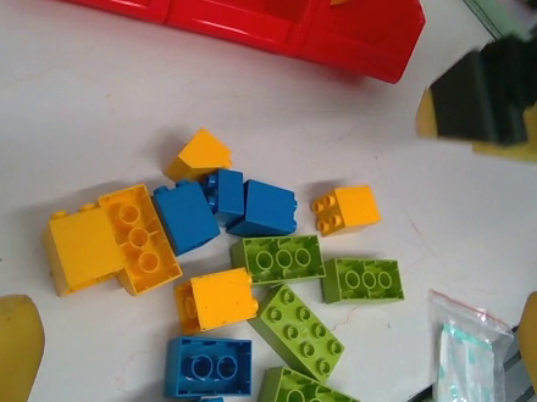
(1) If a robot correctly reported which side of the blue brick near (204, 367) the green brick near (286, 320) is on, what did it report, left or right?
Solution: right
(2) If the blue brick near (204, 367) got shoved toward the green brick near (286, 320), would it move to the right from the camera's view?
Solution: yes
